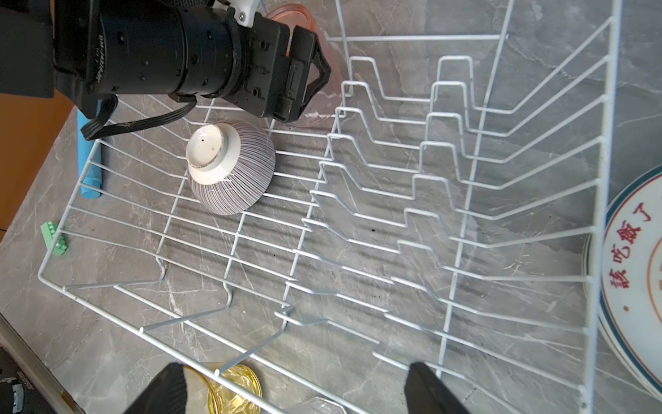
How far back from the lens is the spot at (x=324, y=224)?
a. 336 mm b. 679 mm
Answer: a.
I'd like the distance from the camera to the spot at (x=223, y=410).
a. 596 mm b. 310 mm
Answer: b.
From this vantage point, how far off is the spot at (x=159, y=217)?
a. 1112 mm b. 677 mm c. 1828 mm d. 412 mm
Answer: d.
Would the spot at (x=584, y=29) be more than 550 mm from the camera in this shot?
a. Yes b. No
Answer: b.
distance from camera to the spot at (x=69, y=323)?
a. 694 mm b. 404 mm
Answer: b.
